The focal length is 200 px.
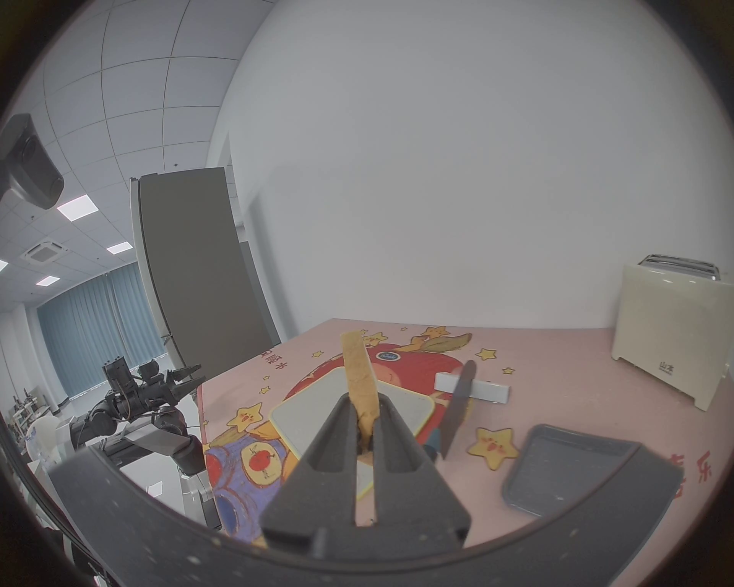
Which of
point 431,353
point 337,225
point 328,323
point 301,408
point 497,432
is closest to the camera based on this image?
point 497,432

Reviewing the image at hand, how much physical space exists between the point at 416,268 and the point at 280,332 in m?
1.198

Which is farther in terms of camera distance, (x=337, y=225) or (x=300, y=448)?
(x=337, y=225)

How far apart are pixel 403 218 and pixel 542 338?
42.9 cm

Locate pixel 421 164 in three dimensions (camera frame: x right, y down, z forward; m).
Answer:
(0.131, -0.310, 0.418)

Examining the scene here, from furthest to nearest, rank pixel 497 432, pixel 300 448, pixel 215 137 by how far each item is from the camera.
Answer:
1. pixel 215 137
2. pixel 300 448
3. pixel 497 432

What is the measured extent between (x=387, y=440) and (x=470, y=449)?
20.9 cm

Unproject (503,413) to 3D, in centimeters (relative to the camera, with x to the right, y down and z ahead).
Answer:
(18.2, 16.1, 20.7)

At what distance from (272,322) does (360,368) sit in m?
1.591

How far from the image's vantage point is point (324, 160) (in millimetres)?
606

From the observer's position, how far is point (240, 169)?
3.649 ft

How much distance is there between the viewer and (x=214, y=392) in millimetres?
433

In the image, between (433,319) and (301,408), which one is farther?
(433,319)

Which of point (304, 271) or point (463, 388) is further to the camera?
point (304, 271)

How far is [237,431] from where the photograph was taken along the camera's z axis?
0.937ft

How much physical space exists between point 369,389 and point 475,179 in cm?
45.7

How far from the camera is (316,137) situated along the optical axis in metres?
0.597

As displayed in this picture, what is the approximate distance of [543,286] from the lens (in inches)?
12.77

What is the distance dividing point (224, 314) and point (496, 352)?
1.065 m

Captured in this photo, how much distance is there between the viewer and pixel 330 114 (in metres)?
0.521

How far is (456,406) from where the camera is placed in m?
0.207

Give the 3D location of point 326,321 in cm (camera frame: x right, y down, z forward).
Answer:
(-17.2, 12.2, 83.6)

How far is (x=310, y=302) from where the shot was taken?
93.0cm
